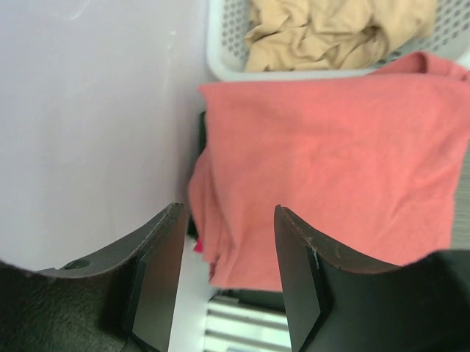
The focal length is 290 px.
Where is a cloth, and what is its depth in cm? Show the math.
Position in the image: (297, 34)
Edge pixels: (247, 35), (429, 35)
Apparent size = 429 - 247 = 182 px
Physical size ≈ 20.1 cm
Distance = focal length × physical size / apparent size = 290 × 20.1 / 182 = 32.0 cm
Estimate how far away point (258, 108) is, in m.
0.238
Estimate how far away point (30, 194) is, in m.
0.138
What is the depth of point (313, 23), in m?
0.337
